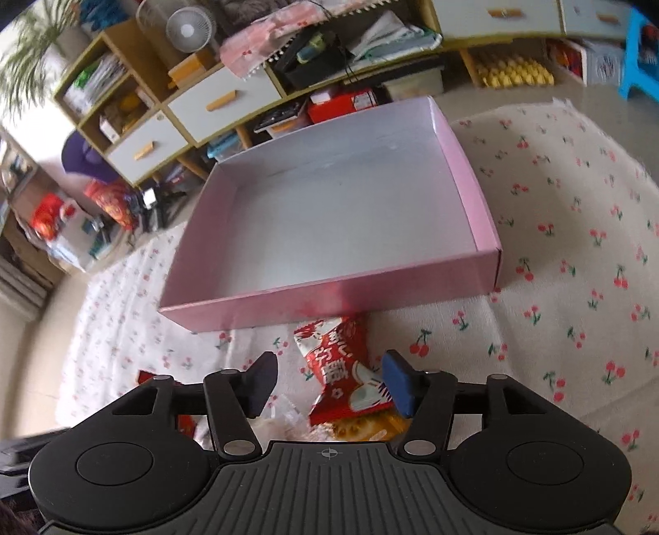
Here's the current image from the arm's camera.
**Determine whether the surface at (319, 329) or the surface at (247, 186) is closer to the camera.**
the surface at (319, 329)

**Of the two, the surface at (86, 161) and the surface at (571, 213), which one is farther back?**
the surface at (86, 161)

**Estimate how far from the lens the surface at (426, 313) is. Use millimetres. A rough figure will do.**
188 millimeters

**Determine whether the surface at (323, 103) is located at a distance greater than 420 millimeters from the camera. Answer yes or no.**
yes

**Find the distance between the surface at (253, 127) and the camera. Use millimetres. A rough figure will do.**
994 millimeters

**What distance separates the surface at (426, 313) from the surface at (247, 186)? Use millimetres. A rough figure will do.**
260 millimeters

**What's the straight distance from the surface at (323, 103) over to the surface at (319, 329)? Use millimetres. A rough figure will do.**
915 millimeters

